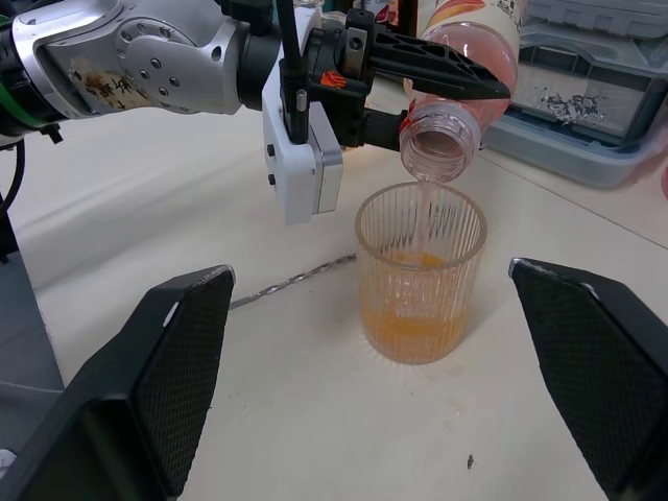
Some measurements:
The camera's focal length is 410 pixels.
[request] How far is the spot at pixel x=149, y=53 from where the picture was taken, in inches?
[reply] Close to 8.0 inches.
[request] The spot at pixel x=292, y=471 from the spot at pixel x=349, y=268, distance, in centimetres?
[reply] I get 14.6 centimetres.
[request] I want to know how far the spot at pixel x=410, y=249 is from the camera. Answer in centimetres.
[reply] Its depth is about 25.2 centimetres.
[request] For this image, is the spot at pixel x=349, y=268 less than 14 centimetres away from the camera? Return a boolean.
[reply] False
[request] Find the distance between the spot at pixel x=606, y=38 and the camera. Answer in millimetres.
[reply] The spot at pixel x=606, y=38 sits about 344 millimetres away.
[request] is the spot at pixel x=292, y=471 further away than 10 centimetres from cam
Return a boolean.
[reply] True
